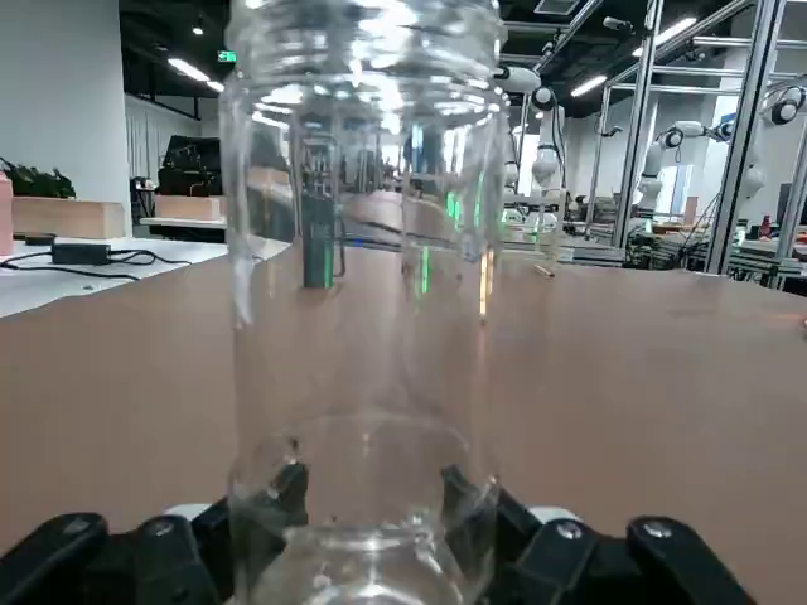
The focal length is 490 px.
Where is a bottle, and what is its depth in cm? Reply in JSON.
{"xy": [366, 114], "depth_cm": 8.3}
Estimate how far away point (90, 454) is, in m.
0.256
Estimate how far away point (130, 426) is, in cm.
28.9
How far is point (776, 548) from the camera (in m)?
0.216
